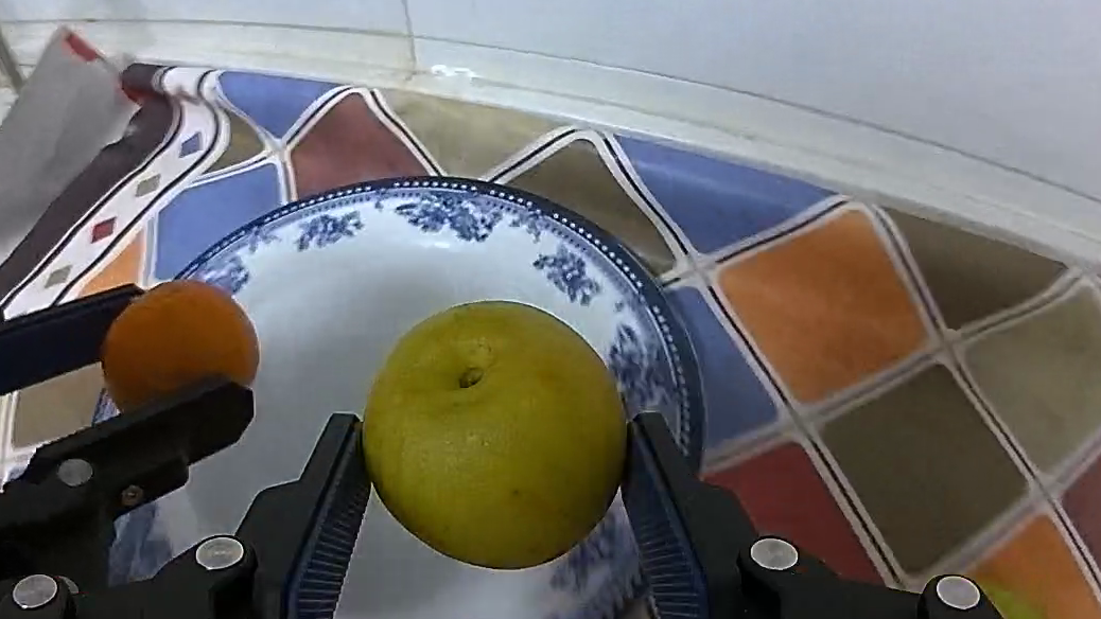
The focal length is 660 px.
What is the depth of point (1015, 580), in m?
0.148
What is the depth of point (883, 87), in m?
0.208
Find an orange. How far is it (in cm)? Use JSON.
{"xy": [181, 342], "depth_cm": 14.0}
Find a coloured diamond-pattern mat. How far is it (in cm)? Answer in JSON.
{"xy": [964, 372], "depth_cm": 20.6}
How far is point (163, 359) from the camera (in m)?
0.138
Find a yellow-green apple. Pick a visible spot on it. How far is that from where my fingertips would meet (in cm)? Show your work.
Where the fingertips would meet: pixel (501, 432), depth ≈ 12.9 cm
Yellow-green apple: pixel (494, 430), depth ≈ 9.8 cm
Ahead = object depth - fingertip depth = 9.8 - 12.9 = -3.1 cm
Right of the fingertips ≈ -0.1 cm
Down from the fingertips ≈ -0.9 cm
Straight-line distance = sqrt(ahead^2 + right^2 + down^2) = sqrt((-3.1)^2 + (-0.1)^2 + (-0.9)^2) = 3.2 cm
